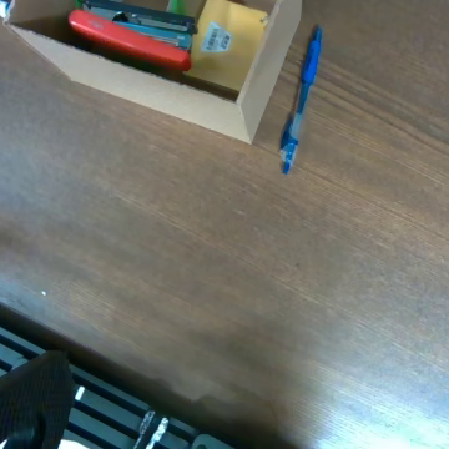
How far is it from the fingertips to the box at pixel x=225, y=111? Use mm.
Around 255 mm, I'd say.

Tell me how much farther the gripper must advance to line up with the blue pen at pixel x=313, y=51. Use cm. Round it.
Looks like 35 cm.

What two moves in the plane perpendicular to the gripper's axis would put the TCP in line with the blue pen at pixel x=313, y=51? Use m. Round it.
The gripper should go 0.04 m right and 0.06 m up.

